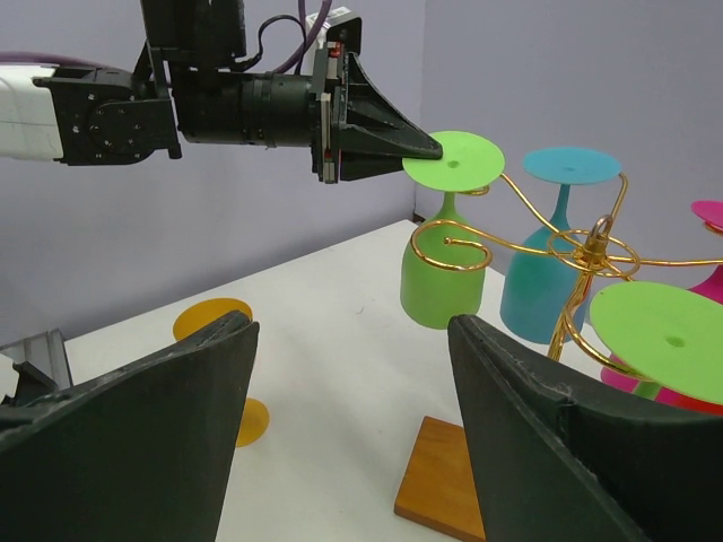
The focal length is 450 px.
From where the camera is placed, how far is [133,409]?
0.072 metres

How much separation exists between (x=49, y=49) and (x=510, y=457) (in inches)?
26.86

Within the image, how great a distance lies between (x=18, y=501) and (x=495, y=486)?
94 millimetres

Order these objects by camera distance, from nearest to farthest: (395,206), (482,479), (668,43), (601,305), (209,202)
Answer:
(482,479) < (601,305) < (668,43) < (209,202) < (395,206)

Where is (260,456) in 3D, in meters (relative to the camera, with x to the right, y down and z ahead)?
(-0.116, 0.223, 0.520)

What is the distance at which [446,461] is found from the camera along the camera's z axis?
0.494 m

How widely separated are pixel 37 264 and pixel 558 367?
2.494ft

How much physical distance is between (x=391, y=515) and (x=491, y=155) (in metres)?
0.373

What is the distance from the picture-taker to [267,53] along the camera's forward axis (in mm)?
694

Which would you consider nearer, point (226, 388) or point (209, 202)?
point (226, 388)

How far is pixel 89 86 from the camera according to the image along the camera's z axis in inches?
11.55

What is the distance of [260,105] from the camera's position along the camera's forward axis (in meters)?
0.336

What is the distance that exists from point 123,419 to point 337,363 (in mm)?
591

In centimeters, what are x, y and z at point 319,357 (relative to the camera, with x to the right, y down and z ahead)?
(-5.8, 13.3, 65.5)

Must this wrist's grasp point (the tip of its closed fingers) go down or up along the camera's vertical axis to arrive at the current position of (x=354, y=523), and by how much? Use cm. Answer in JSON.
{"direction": "down", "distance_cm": 24.6}

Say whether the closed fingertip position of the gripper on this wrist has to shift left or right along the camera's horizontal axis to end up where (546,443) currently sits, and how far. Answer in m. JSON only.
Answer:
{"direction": "right", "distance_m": 0.036}

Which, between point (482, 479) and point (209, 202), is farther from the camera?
point (209, 202)

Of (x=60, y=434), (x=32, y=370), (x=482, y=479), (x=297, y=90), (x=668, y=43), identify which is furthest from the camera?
(x=668, y=43)

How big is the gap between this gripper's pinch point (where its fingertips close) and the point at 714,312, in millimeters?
178

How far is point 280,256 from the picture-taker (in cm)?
89.9

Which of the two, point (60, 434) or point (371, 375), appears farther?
point (371, 375)

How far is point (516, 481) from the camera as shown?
92 millimetres

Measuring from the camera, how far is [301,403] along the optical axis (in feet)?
1.919

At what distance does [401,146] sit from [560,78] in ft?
1.508

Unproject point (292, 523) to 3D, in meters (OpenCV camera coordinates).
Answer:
(-0.069, 0.265, 0.455)

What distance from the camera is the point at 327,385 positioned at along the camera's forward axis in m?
0.611

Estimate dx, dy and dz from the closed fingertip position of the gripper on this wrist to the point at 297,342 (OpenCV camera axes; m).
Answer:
(-0.091, 0.097, 0.532)
